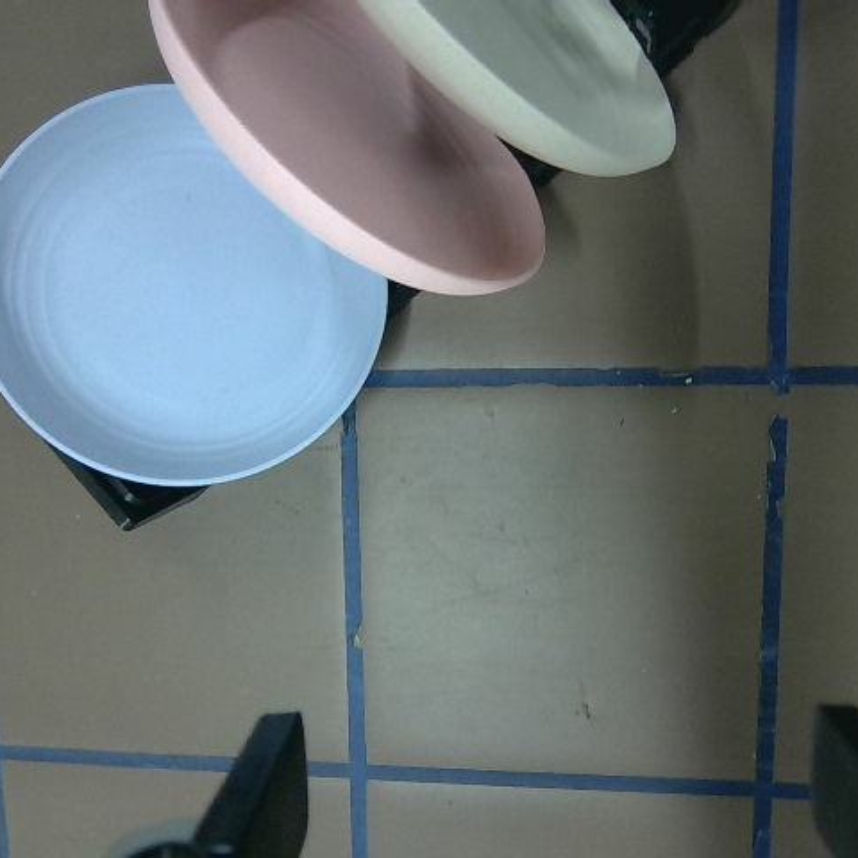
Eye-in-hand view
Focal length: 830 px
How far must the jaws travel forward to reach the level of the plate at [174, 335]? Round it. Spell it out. Thirty-one centimetres
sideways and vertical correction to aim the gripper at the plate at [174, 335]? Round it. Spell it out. Left by nineteen centimetres; up by eight centimetres
